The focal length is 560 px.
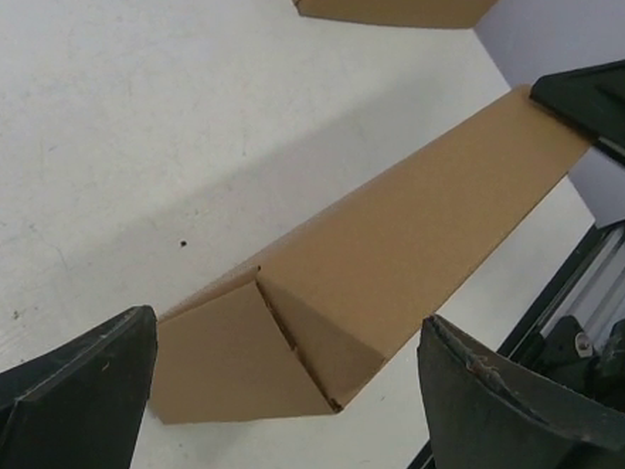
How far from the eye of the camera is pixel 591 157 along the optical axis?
2.428 feet

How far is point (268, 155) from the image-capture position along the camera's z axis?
47.6 centimetres

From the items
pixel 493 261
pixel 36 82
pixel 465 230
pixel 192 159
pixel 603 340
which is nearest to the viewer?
pixel 465 230

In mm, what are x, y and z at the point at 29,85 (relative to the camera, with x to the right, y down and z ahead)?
(-198, -104, 388)

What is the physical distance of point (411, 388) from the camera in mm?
474

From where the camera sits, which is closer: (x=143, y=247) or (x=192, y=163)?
(x=143, y=247)

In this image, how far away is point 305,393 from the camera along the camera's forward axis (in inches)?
8.08

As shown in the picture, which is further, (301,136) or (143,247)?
(301,136)

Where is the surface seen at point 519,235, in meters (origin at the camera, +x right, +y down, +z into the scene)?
(0.226, 0.002, 0.614)

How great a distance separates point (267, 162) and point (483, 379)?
392 mm

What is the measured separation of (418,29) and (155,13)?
0.308 m

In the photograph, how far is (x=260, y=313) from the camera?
202 millimetres

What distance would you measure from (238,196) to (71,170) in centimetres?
12.6

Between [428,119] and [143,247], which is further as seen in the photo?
[428,119]

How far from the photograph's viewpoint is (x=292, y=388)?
21.2 cm

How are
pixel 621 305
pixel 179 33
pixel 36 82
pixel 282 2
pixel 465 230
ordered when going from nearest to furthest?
pixel 465 230 → pixel 36 82 → pixel 179 33 → pixel 282 2 → pixel 621 305

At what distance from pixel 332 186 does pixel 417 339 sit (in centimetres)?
15.5

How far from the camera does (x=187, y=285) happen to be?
0.402 m

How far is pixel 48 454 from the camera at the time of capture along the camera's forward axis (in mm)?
87

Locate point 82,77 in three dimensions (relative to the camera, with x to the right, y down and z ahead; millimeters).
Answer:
(-169, -116, 411)

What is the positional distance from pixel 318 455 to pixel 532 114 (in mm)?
280

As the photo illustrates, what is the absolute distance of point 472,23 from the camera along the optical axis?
0.673 meters

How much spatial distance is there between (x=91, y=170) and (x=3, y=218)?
0.068m
